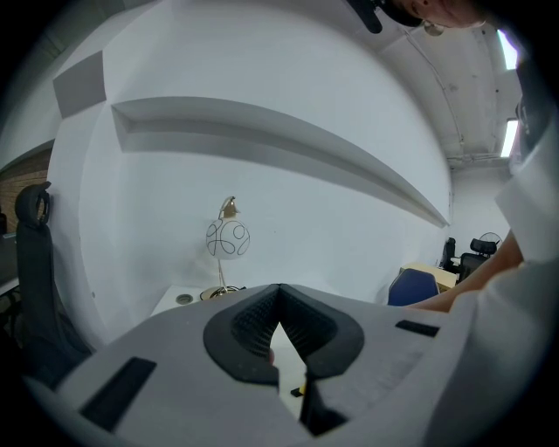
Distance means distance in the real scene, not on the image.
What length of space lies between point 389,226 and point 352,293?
61.3 centimetres

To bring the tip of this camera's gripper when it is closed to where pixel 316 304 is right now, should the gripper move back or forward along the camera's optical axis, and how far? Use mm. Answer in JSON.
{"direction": "back", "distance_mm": 35}

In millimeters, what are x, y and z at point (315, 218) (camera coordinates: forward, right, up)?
(636, 183, 16)

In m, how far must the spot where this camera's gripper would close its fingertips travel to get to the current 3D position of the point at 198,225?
0.491

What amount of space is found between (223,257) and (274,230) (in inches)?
11.12

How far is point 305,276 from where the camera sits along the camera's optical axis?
26.23 inches

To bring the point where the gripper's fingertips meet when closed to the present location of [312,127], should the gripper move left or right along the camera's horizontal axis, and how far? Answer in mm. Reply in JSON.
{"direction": "right", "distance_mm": 117}

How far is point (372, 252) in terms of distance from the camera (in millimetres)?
838

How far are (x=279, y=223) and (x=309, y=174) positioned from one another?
27.4cm

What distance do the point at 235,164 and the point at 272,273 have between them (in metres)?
0.511

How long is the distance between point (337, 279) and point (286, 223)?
20.64 inches

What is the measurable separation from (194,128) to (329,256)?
0.896 meters

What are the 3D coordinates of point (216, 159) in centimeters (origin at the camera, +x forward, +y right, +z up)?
(46.2, -24.6, 24.7)

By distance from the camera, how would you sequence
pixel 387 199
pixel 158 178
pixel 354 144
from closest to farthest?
pixel 158 178
pixel 354 144
pixel 387 199

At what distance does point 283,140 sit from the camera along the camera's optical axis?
1.747 feet

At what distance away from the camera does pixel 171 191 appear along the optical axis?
1.389ft

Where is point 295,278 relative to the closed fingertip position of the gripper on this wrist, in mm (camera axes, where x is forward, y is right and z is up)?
(539, 80, -239)

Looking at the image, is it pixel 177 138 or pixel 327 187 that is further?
pixel 327 187

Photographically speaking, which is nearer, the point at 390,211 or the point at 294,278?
the point at 294,278

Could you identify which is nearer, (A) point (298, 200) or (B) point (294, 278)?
(A) point (298, 200)

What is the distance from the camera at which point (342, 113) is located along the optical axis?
439 mm

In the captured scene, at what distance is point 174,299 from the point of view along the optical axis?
1.271 feet

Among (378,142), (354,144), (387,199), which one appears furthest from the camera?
(387,199)

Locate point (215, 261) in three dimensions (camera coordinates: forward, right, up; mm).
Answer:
(515, -269, -169)

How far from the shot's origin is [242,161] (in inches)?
19.49

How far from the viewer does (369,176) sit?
727mm

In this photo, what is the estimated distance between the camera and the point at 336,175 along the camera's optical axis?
644 millimetres
